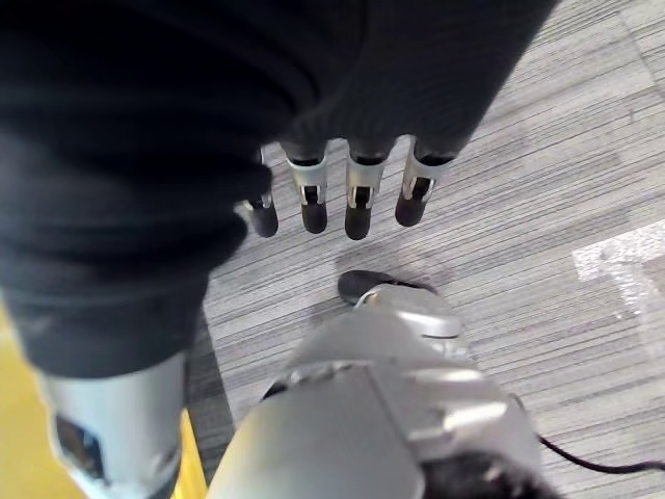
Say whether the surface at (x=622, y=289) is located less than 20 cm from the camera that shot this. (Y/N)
N
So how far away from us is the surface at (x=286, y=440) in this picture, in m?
0.113 m
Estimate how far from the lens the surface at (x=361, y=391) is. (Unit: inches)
5.1 in
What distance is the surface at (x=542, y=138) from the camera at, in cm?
49.6 cm
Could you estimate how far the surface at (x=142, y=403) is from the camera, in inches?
2.6 in
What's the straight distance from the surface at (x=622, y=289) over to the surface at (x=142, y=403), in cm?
62.2 cm
